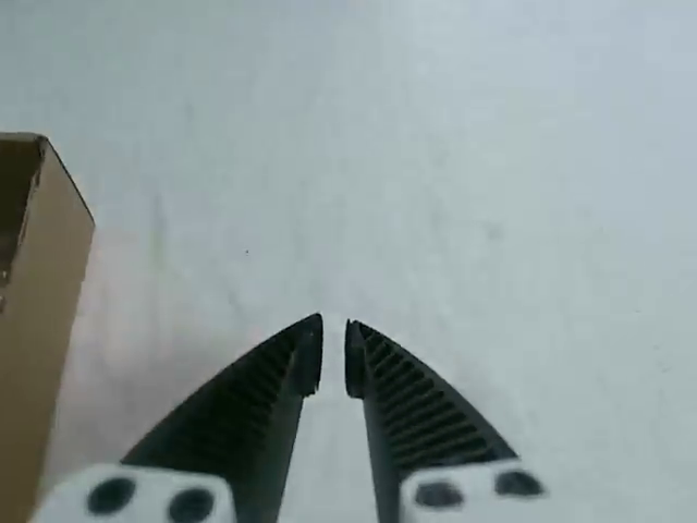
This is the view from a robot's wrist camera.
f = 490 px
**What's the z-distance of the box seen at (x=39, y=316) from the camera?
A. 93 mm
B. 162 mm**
B

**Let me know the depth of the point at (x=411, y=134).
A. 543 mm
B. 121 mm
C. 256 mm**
C

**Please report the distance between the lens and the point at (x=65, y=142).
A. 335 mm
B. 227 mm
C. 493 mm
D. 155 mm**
B

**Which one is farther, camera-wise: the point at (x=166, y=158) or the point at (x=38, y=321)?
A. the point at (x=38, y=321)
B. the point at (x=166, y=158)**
B

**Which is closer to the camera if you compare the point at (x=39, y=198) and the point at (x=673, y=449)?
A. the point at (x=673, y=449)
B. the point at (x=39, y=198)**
B

